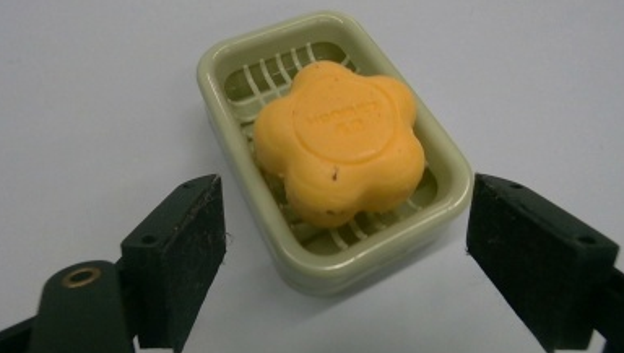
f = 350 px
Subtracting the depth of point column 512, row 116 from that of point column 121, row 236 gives -3.6cm.
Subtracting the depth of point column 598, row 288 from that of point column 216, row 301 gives 8.0cm.
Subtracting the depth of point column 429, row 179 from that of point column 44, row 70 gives 4.6cm.
